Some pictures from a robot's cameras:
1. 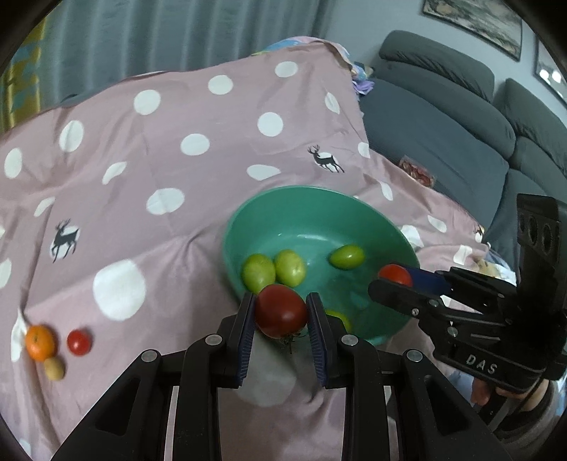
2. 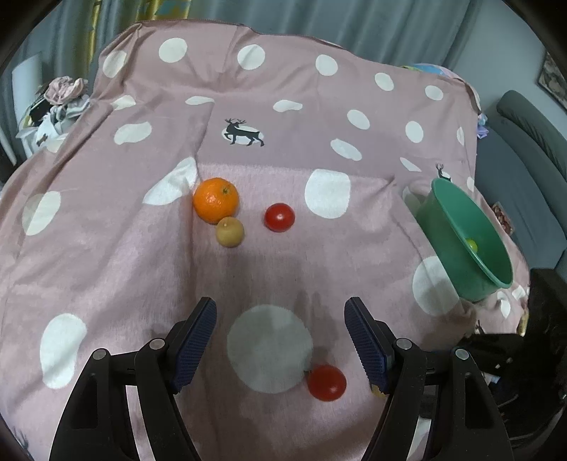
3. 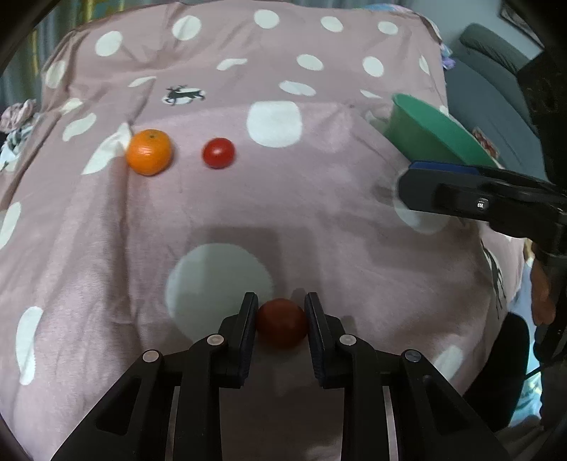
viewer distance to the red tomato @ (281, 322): 101 mm
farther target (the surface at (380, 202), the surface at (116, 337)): the surface at (380, 202)
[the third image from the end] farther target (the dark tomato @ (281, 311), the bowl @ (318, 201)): the bowl
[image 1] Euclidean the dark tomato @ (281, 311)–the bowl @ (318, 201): 206 mm
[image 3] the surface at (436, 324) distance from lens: 118 mm
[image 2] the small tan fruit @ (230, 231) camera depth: 183 mm
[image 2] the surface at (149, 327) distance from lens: 110 mm
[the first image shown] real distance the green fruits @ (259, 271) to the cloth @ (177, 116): 447 mm
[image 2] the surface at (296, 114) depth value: 416 mm
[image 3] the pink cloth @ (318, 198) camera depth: 184 mm
